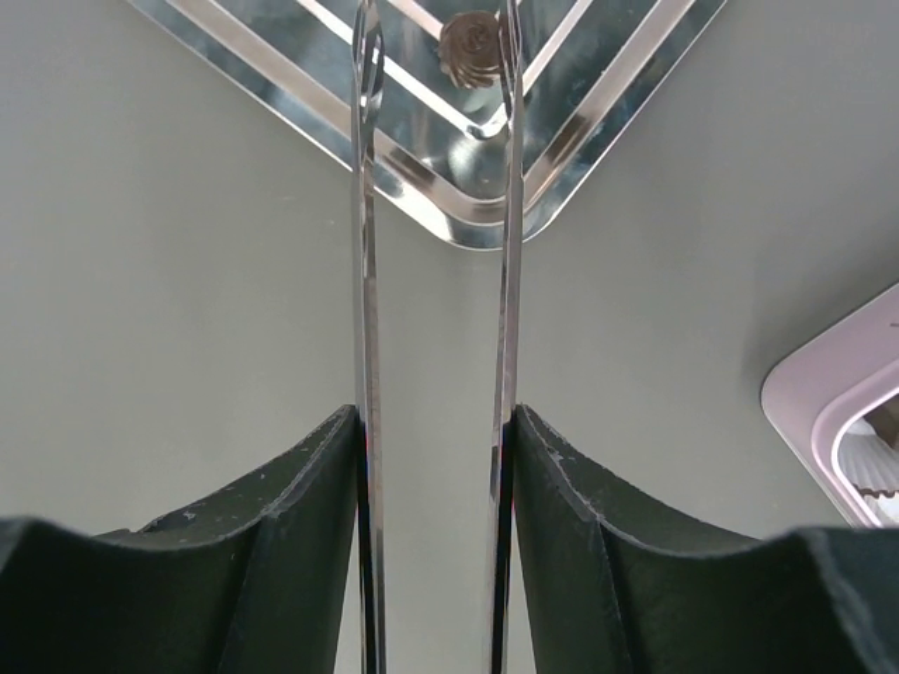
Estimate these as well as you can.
Prompt: Quick check: is the dark brown swirl on the right side of the gripper?
A: Yes B: No
Response: A: Yes

Prompt: Is the big silver tray seen at <597, 55> to the right of the robot's fingers?
A: No B: Yes
Response: B: Yes

